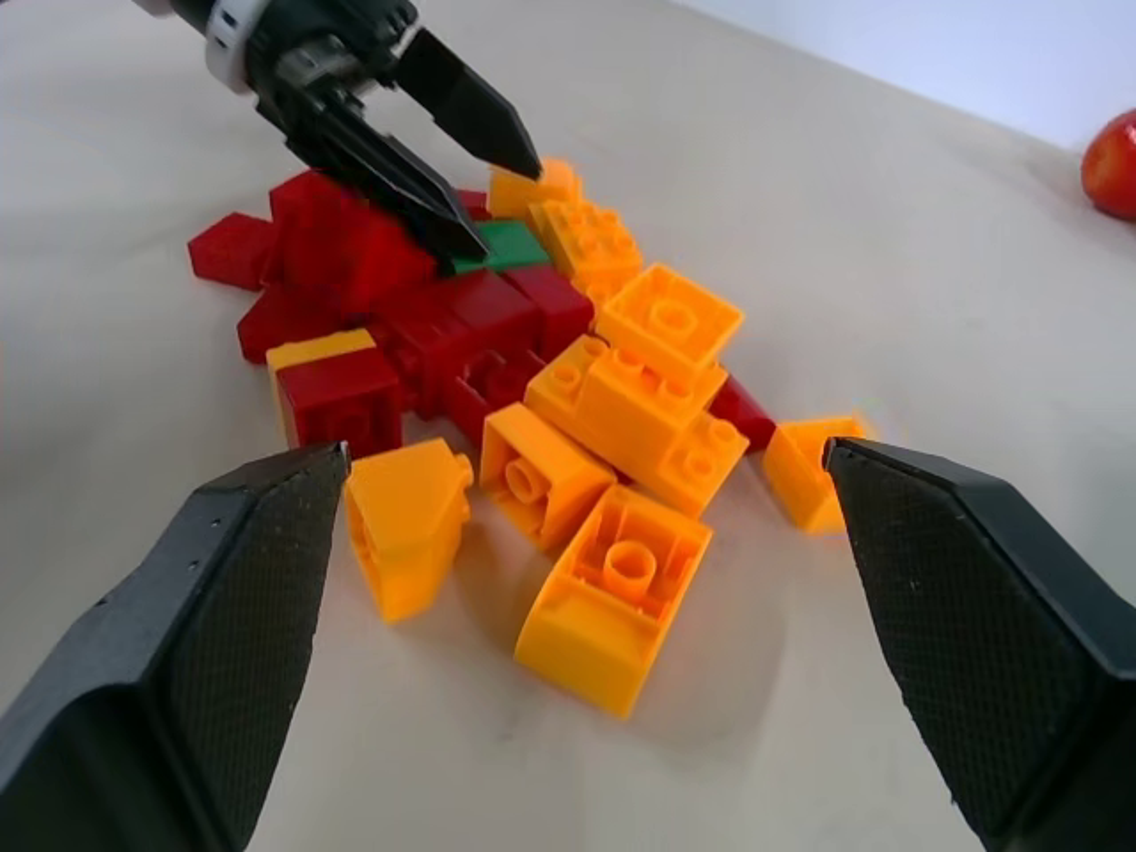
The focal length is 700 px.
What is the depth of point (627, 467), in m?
0.20
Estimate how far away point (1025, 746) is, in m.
0.06
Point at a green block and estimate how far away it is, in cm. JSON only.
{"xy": [515, 247], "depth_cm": 26.1}
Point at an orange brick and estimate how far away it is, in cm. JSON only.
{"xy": [593, 634], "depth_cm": 15.8}
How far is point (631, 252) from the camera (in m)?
0.27
